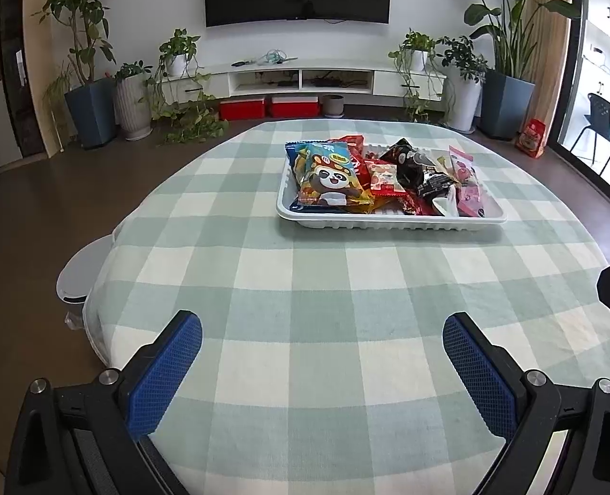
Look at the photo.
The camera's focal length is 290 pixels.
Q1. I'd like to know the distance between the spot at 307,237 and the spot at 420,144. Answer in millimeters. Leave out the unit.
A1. 334

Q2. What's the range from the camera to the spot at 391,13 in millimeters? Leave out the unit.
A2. 1582

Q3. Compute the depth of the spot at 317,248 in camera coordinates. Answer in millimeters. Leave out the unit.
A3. 301

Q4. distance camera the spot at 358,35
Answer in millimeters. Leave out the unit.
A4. 1732

